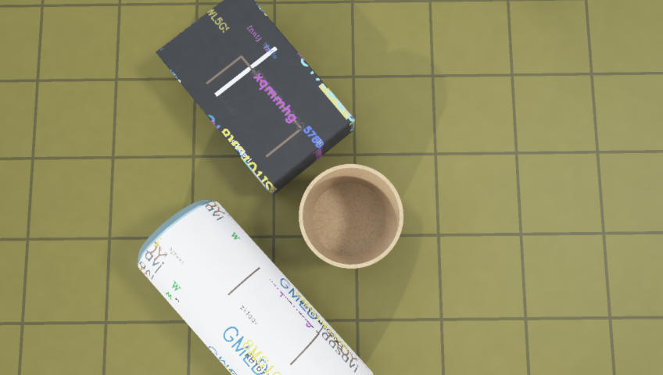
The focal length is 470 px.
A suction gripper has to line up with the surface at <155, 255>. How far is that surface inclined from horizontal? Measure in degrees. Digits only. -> 21
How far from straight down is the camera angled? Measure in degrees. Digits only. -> 7
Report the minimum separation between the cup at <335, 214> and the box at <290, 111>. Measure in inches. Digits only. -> 0.5
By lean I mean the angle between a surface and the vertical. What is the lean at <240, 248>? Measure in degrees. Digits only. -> 35
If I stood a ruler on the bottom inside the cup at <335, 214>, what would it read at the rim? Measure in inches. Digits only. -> 1.5
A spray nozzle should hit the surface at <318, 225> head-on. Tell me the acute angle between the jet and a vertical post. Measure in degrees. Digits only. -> 1
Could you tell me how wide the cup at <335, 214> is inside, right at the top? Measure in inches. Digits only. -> 2.0
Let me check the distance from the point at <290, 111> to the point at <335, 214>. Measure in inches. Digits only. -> 2.6
